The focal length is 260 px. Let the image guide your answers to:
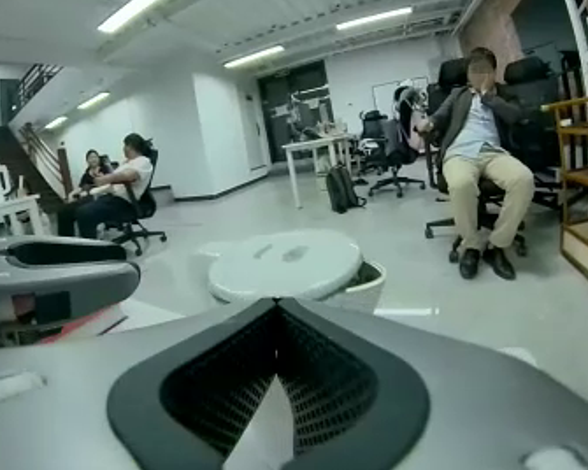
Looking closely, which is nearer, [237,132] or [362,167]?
[362,167]

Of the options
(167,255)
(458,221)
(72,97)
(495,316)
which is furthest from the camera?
(72,97)

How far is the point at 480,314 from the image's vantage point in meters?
0.99

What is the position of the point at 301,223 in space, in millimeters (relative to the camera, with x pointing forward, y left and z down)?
(2470, -65, -102)

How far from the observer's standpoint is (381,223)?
2.12 m

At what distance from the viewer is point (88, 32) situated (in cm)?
228.2

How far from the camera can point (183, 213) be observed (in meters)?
3.77

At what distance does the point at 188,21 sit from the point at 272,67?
2.07 m

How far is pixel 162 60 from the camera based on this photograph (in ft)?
12.42

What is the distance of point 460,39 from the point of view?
142.36 inches

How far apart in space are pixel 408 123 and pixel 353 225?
51.80 inches

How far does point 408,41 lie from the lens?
384.9cm

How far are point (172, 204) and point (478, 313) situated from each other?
474.2cm

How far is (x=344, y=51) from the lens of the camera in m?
4.23

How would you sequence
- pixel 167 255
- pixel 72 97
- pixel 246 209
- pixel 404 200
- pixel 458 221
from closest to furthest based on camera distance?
1. pixel 458 221
2. pixel 167 255
3. pixel 404 200
4. pixel 246 209
5. pixel 72 97

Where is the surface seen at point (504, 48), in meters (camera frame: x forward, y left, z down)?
(2.380, -2.809, -2.242)

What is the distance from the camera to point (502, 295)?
1.03 meters

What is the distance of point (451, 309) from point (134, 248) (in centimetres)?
267.7

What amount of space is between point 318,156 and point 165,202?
3.06 m

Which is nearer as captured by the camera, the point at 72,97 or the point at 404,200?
the point at 404,200

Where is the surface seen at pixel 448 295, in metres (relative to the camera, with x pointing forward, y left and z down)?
(1.154, -0.701, 0.299)

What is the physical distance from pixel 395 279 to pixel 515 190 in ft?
2.39

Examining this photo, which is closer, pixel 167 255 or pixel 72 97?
pixel 167 255
